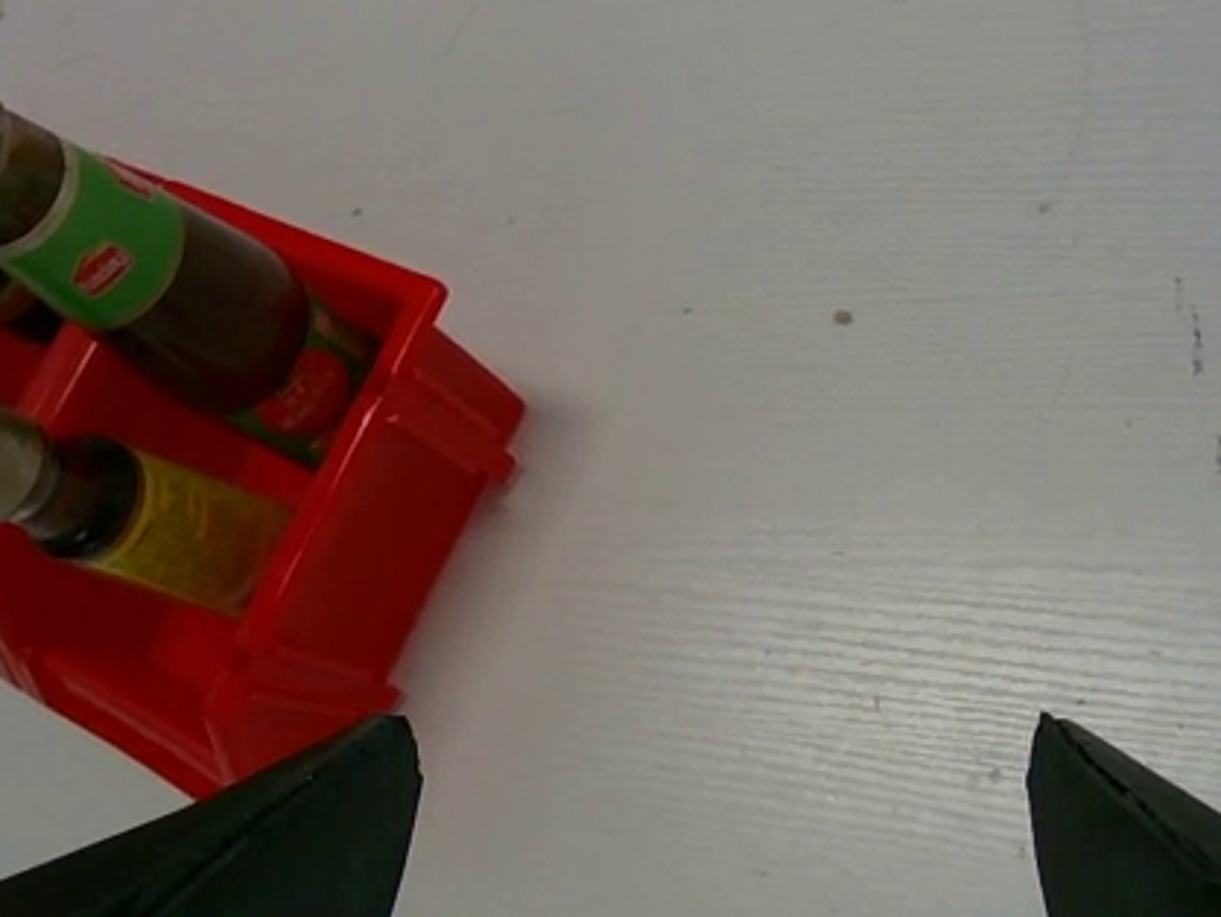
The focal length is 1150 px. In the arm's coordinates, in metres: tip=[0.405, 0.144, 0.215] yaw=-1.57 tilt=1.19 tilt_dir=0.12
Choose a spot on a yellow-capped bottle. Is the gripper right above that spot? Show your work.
Yellow-capped bottle: at (97, 238)
Going straight down, the gripper lands at: (944, 863)
Gap right in the image ≈ -0.177 m
Gap up in the image ≈ 0.139 m
Image right, in the arm's axes = (cos(yaw), sin(yaw)) = (cos(-1.57), sin(-1.57)) = (0.001, -1.000)
Image up, in the arm's axes = (-sin(yaw), cos(yaw)) = (1.000, 0.001)
Move = gap right × image right + gap up × image up = -0.177 × (0.001, -1.000) + 0.139 × (1.000, 0.001) = (0.139, 0.177) m
Target = tip + move = (0.405, 0.144) + (0.139, 0.177) = (0.544, 0.321) m
Length of the move = √(0.139² + 0.177²) = 0.225 m
Lined up (within 0.02 m)? 0.225 ≥ 0.02, so no
